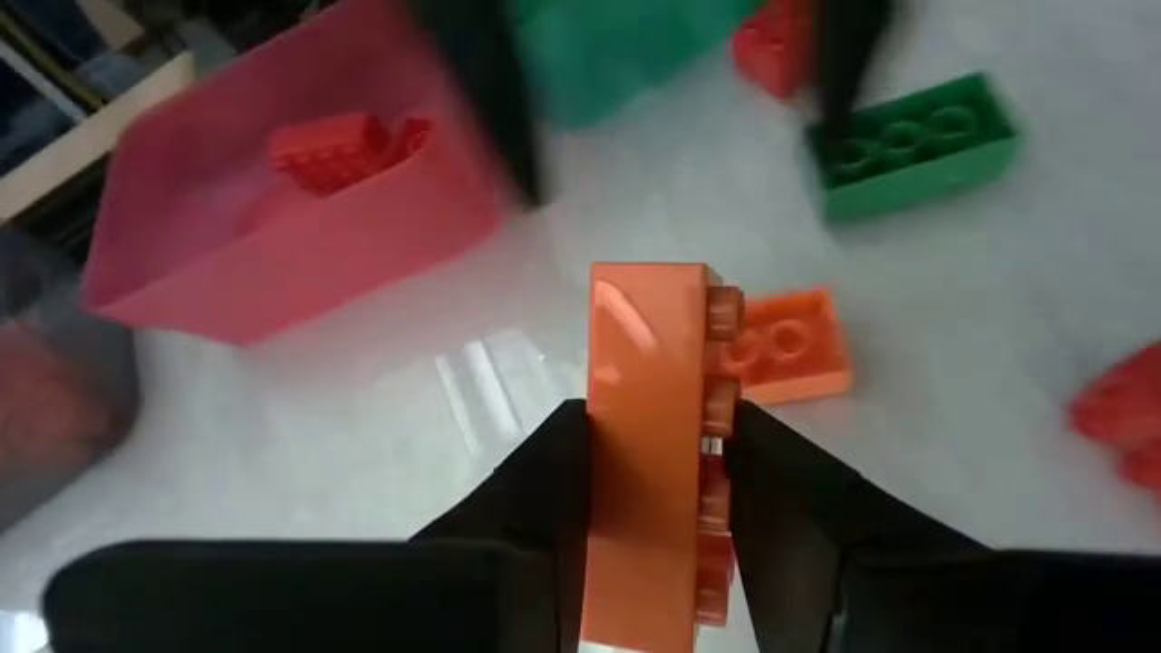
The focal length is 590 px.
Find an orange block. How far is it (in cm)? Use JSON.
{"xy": [788, 360], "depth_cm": 18.6}
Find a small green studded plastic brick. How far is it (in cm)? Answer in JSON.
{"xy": [929, 146], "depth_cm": 20.3}
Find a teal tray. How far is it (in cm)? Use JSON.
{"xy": [606, 48], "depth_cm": 25.4}
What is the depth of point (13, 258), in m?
0.306
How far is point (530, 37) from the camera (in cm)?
23.8
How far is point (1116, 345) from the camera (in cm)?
17.8
